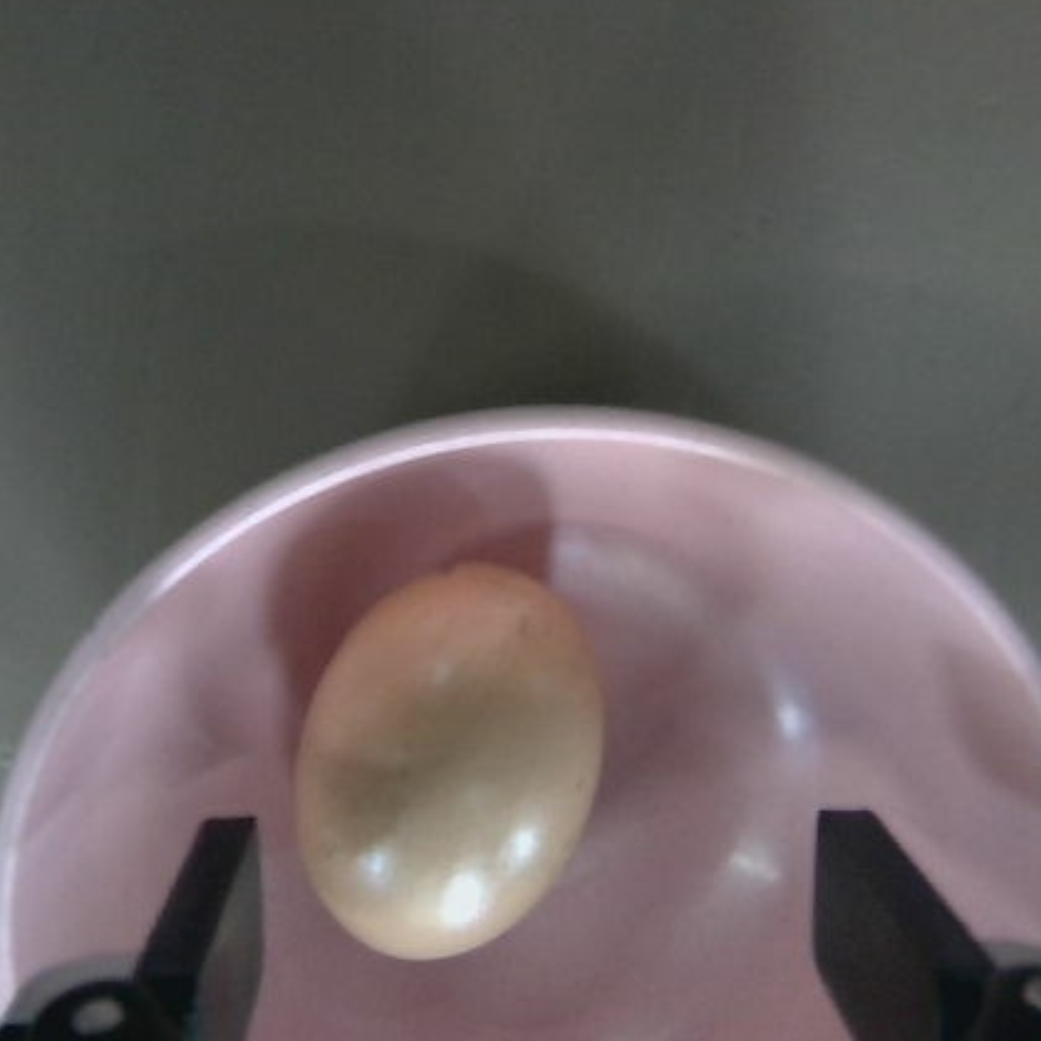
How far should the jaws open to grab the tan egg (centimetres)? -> 4.4
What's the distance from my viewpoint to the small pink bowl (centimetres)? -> 16.0
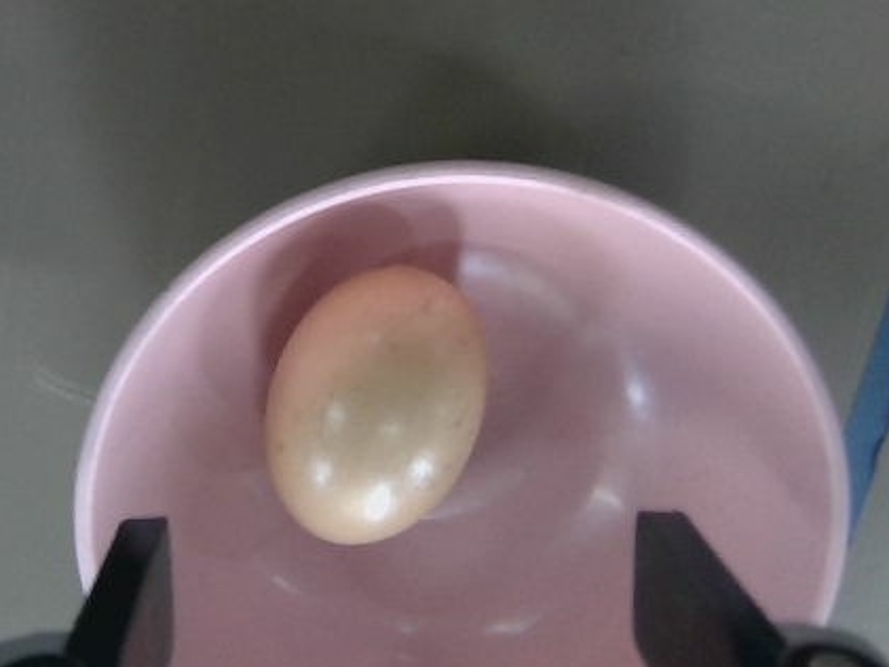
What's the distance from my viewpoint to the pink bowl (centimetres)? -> 18.9
